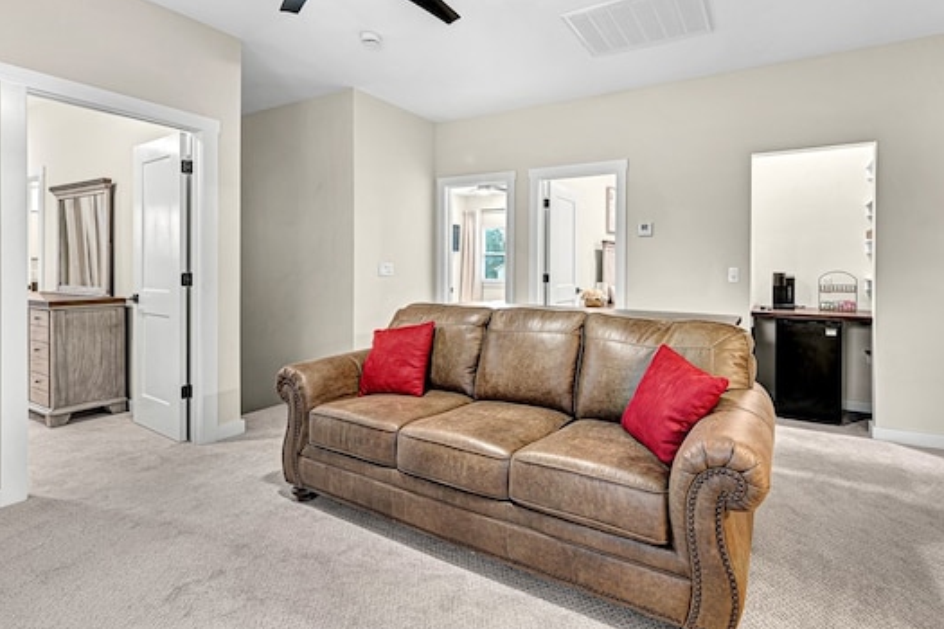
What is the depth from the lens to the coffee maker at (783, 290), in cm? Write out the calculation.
Edge pixels: (783, 272), (783, 308)
Physical size across the line of sight ≈ 31.6 cm
Apparent size = 308 − 272 = 36 px
Focal length ≈ 500 px
Distance from the camera = focal length × physical size ÷ apparent size = 500 × 31.6 ÷ 36 = 438.9 cm
